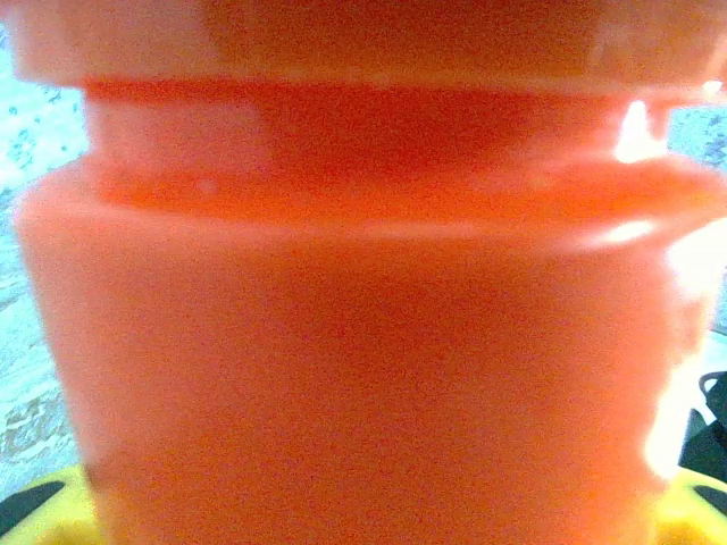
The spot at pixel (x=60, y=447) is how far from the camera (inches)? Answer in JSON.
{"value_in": 12.0}
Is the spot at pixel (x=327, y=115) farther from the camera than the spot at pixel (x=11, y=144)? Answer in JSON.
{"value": false}
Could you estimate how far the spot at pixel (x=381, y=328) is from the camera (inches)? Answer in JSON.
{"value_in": 1.9}
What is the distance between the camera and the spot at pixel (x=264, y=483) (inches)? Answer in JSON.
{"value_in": 2.1}
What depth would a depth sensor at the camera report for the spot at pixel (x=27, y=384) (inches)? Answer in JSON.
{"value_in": 13.2}
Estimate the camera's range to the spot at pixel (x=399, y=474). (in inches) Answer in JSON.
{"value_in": 2.0}
